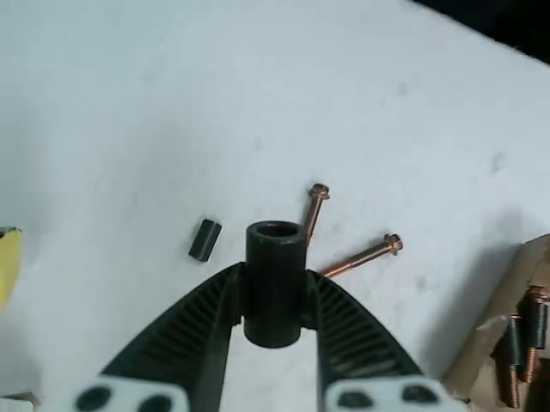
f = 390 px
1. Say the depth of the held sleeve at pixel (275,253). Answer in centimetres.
12.2 cm
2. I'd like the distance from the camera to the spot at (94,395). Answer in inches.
2.9 in
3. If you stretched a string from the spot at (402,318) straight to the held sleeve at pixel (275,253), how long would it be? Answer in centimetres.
23.1 cm
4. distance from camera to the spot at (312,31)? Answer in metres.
0.384 m
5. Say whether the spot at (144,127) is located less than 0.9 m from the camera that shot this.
Yes
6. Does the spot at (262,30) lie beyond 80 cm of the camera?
No
